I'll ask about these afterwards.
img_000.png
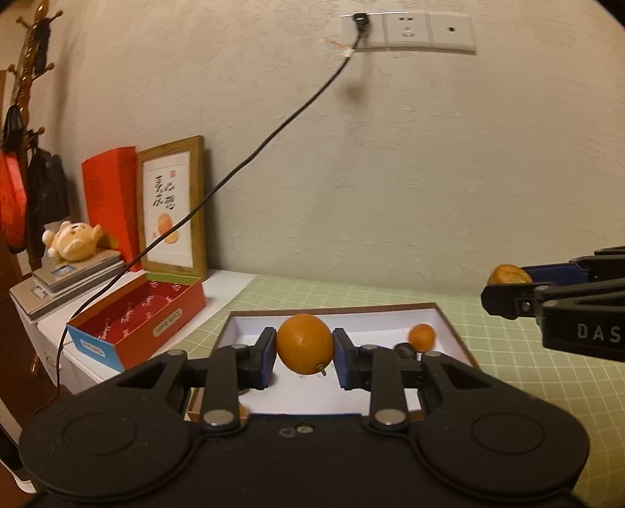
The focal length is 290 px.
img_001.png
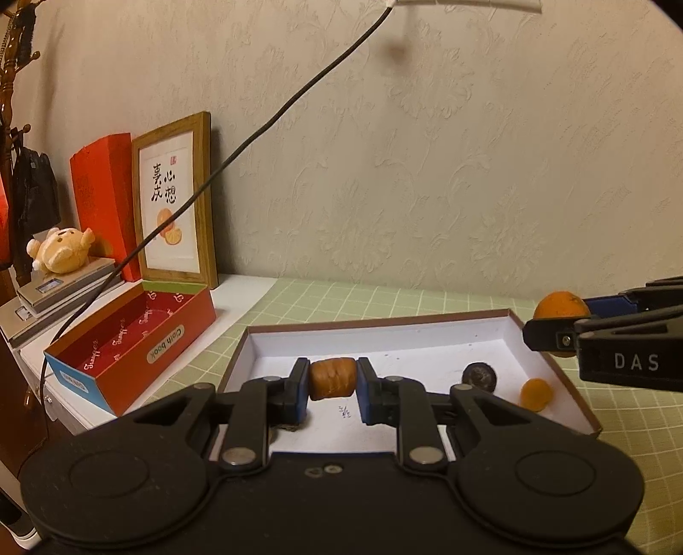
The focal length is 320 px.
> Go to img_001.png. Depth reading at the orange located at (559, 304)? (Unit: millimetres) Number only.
154
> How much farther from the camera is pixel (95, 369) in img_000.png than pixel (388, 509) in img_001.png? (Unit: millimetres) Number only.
317
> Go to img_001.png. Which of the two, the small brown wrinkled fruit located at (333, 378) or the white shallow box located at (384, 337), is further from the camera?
white shallow box
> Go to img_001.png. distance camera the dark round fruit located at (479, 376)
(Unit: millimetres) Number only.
288
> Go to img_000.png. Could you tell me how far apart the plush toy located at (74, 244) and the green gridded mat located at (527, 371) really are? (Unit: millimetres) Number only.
1068
